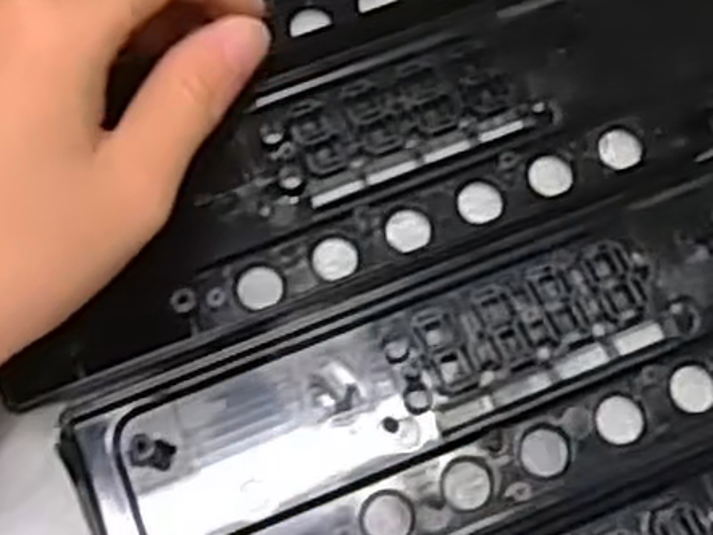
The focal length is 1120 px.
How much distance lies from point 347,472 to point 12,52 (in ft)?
0.44

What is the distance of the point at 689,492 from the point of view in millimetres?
290

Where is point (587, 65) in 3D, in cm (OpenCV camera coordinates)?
(6.7, -5.9, 32.4)

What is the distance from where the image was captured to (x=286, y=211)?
0.31 metres

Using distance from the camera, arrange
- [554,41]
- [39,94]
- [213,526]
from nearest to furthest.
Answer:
1. [39,94]
2. [213,526]
3. [554,41]

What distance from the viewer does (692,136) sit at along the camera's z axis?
317 millimetres

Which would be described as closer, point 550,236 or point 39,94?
point 39,94

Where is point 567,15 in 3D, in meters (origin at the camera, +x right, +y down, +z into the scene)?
(0.062, -0.075, 0.329)

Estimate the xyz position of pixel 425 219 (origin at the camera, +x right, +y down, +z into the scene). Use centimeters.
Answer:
(1.9, -1.3, 31.0)

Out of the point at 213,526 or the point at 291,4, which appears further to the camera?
the point at 291,4

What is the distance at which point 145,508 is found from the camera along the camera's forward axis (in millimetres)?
285

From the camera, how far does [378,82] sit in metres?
0.32

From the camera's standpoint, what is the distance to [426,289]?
0.30 m

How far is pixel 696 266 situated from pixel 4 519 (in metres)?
0.19

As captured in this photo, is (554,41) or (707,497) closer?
(707,497)

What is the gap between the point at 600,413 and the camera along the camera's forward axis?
11.66 inches

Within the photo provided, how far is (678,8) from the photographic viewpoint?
330mm

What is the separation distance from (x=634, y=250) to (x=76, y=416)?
0.510 feet

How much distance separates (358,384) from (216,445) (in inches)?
1.57

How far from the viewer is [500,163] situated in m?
0.32

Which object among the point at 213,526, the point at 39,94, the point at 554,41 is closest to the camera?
the point at 39,94

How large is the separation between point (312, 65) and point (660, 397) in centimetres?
13.3

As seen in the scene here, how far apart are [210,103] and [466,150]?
0.08 meters
